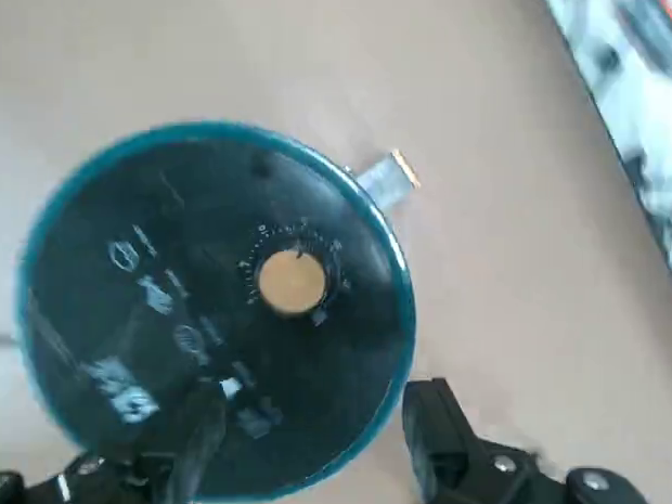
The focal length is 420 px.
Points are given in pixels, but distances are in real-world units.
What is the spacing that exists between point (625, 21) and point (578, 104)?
92 millimetres

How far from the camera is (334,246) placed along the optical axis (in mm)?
210

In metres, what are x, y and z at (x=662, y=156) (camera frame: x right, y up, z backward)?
(0.362, 0.106, -0.454)

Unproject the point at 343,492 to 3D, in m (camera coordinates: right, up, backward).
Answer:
(0.009, -0.300, -0.516)

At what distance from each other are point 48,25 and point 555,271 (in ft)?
2.01

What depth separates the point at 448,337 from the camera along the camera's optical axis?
48.6cm

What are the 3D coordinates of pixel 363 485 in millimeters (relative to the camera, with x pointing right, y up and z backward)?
(34, -289, -514)

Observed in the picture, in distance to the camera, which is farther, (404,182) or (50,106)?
(50,106)

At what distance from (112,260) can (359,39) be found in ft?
1.16

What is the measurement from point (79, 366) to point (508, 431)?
1.552ft

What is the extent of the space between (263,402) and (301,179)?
11.9 cm

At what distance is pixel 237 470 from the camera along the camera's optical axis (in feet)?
0.75

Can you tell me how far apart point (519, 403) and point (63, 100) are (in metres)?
0.62

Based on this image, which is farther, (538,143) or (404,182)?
(538,143)

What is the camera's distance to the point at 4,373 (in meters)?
0.50

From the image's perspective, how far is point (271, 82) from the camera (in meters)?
0.45

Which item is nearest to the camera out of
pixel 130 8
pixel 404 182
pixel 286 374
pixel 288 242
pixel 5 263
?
pixel 288 242

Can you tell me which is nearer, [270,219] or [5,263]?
[270,219]

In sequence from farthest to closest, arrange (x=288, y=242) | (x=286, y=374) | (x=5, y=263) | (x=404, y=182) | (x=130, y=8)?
(x=5, y=263) > (x=130, y=8) > (x=404, y=182) > (x=286, y=374) > (x=288, y=242)

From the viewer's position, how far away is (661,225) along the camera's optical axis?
47.2cm

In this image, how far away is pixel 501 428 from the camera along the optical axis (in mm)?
501

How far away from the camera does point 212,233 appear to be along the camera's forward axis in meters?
0.21

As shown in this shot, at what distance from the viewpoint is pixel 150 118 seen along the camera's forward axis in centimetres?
45.8
